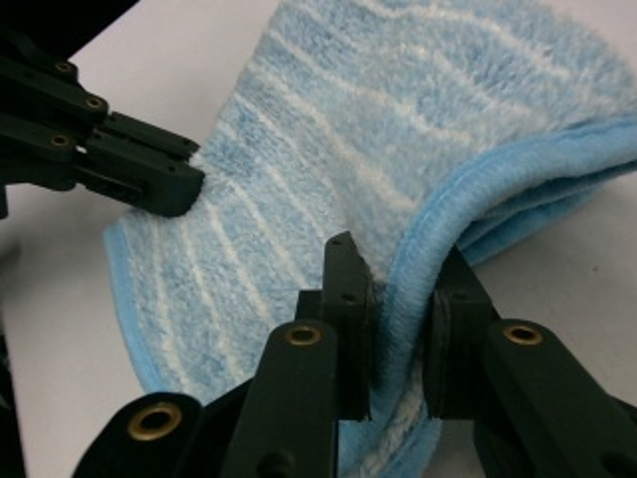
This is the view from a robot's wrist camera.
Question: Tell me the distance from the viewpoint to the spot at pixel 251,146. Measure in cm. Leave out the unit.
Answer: 18.2

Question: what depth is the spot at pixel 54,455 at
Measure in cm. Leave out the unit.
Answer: 16.1

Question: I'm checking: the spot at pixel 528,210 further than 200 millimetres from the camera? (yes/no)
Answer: No.

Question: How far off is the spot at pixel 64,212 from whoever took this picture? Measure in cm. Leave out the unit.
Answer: 24.5

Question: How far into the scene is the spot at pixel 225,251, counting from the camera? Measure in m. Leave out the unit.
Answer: 0.168

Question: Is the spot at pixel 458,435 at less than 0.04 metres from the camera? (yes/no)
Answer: No.

